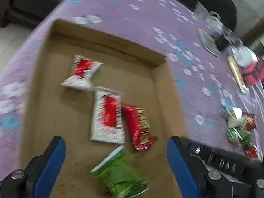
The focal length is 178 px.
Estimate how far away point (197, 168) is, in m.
0.078
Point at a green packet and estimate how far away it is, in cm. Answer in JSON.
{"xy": [120, 176], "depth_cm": 17.4}
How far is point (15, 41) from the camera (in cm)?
104.8
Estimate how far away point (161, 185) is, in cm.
21.0
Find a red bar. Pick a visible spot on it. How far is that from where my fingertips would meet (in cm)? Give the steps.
Where the fingertips would meet: at (114, 140), depth ≈ 13.1 cm
Red bar: at (139, 128), depth ≈ 22.3 cm
Forward = object depth - fingertip depth = 22.3 - 13.1 = 9.2 cm
Right of the fingertips ≈ 3.1 cm
Down from the fingertips ≈ 0.9 cm
Total distance = sqrt(forward^2 + right^2 + down^2) = sqrt(9.2^2 + 3.1^2 + 0.9^2) = 9.7 cm
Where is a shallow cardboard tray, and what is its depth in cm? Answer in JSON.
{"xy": [171, 92], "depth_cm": 27.4}
